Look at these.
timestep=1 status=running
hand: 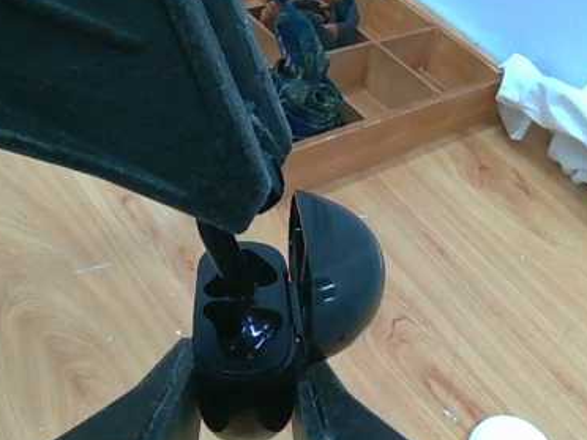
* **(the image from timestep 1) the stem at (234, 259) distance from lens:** 12.4 cm.
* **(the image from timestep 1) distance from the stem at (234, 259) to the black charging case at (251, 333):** 1.6 cm.
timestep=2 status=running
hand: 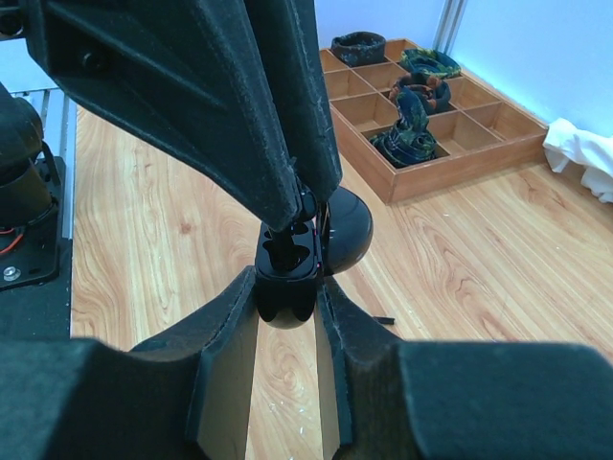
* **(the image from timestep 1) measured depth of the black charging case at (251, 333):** 11.9 cm.
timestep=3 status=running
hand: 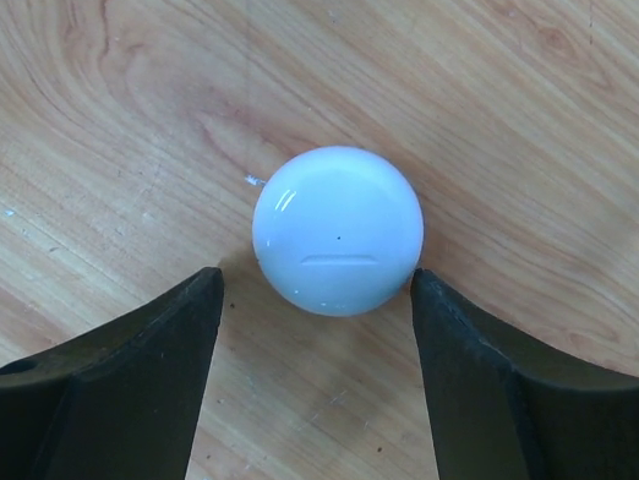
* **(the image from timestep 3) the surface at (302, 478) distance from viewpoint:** 16.8 cm.
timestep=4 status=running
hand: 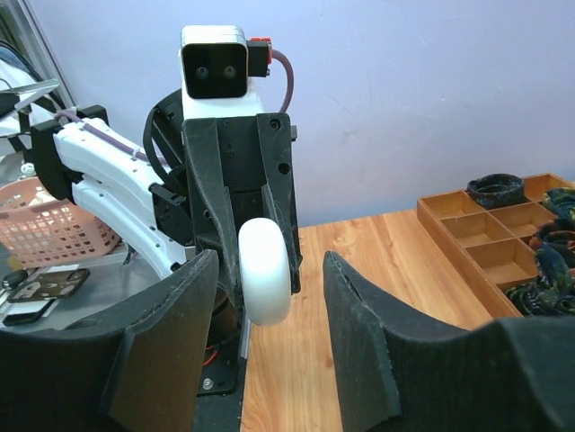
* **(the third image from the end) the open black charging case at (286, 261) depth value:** 11.7 cm.
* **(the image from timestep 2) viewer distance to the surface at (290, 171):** 9.9 cm.
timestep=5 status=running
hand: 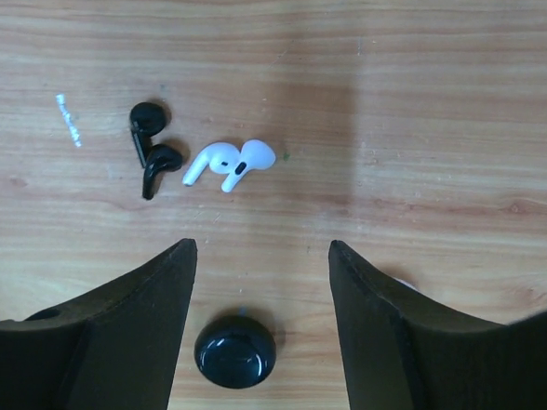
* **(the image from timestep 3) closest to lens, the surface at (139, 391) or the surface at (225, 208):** The surface at (139, 391).
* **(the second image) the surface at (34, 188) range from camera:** 37.4 cm.
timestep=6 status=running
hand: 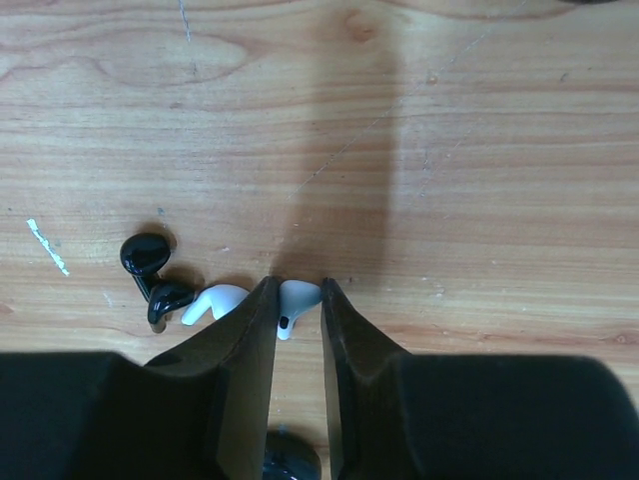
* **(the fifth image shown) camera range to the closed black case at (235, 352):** 20.7 cm.
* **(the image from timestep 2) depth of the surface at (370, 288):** 36.8 cm.
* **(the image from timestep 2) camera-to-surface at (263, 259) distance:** 12.1 cm.
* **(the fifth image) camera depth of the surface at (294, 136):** 17.6 cm.
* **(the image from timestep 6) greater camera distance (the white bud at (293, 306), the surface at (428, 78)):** The white bud at (293, 306).
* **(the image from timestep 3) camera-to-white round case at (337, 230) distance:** 13.1 cm.
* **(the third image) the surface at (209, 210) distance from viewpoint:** 15.2 cm.
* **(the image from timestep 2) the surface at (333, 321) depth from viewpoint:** 9.1 cm.
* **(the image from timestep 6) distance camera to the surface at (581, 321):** 15.4 cm.
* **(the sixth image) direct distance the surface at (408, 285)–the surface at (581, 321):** 7.3 cm.
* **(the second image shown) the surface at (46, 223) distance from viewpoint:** 39.6 cm.
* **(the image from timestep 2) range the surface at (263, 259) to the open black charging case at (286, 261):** 0.9 cm.
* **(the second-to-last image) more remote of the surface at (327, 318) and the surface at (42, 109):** The surface at (327, 318).
